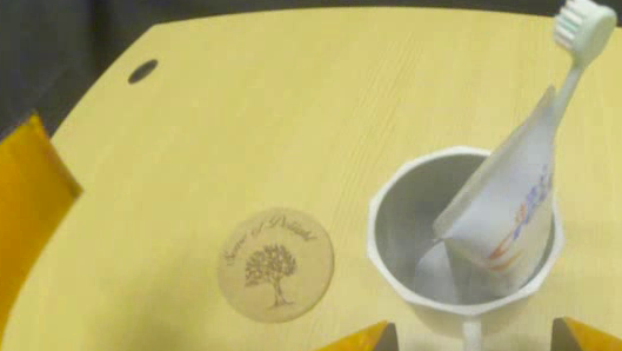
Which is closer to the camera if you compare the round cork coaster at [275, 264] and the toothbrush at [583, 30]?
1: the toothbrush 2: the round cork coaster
1: the toothbrush
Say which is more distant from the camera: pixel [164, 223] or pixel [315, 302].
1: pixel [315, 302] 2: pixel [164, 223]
2: pixel [164, 223]
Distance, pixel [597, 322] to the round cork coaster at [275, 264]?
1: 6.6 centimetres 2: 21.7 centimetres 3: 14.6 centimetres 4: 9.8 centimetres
2: 21.7 centimetres
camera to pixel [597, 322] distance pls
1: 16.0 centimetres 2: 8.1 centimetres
1: 16.0 centimetres
